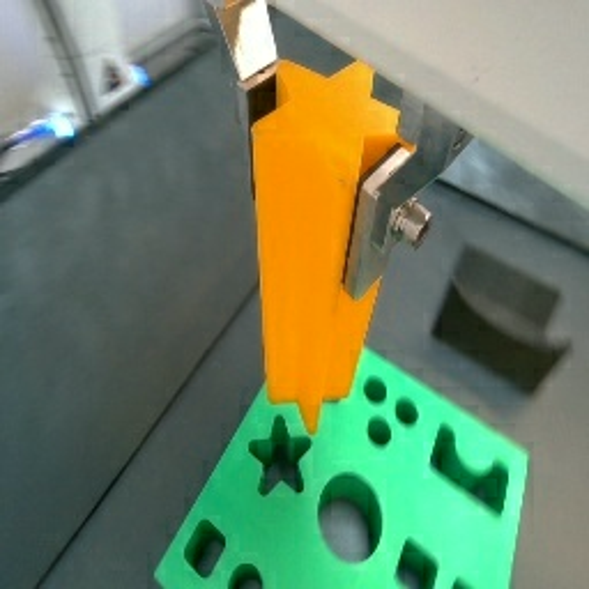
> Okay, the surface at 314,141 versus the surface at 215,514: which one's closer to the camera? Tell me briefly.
The surface at 314,141 is in front.
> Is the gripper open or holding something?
Closed around a block
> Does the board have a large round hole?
Yes, there is a large round hole in the board.
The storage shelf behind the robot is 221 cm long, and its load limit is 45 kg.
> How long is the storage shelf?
221 cm
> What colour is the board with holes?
Green
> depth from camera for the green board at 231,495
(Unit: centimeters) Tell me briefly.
I'd say 30.1 cm.
